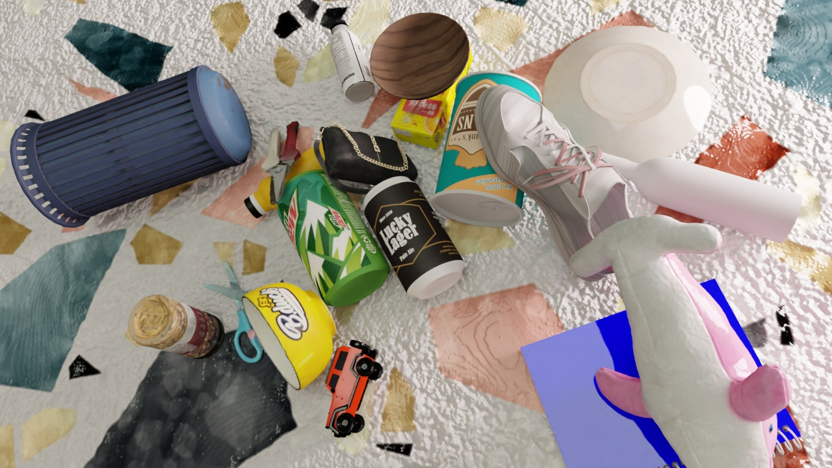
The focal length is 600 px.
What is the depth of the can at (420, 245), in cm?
66.6
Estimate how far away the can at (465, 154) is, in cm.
66.5
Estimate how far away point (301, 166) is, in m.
0.718
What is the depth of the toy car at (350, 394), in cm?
63.8
